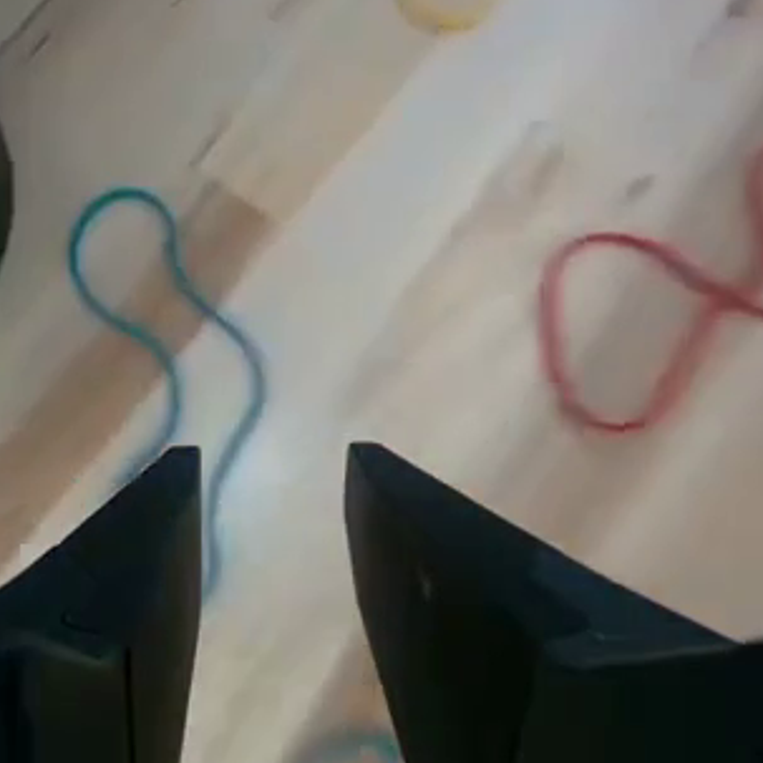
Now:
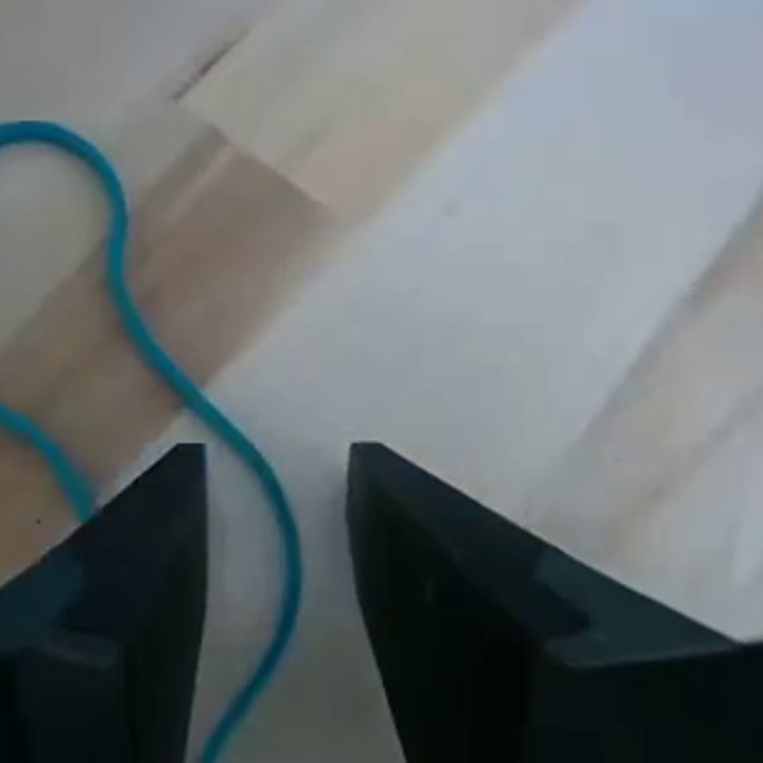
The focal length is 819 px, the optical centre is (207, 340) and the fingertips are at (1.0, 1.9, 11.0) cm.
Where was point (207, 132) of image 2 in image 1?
[211, 181]
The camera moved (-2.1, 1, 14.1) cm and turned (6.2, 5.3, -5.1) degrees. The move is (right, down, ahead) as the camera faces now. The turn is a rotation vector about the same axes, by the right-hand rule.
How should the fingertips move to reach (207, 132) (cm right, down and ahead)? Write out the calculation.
Same point in image 1: (211, 181)
Lens distortion: small
Without the rotation = (211, 181) rotated by (-6.2, -5.3, 5.1) degrees = (146, 269)
Parallax in y = 269 − 132 = 137 px
Pixels from centre = 269 − 340 = -71 px
Depth = (focal length × move down − pixels from centre × move ahead) ÷ parallax = (819 × 1 − (-71) × 14.1) ÷ 137 = (819 − (-1001.1)) ÷ 137 = 1820.1 ÷ 137 = 13.3 cm
Right of the camera = (x − centre x) × depth ÷ focal length = (207 − 207) × 13.3 ÷ 819 = 0.0 cm
Down from the camera = (y − centre y) × depth ÷ focal length = (132 − 340) × 13.3 ÷ 819 = -3.4 cm
From the fingertips = (right, down, depth) − fingertips = (0.0, -3.4, 13.3) − (1.0, 1.9, 11.0) = (-1.0, -5.3, 2.3) cm
Between the fingers? no
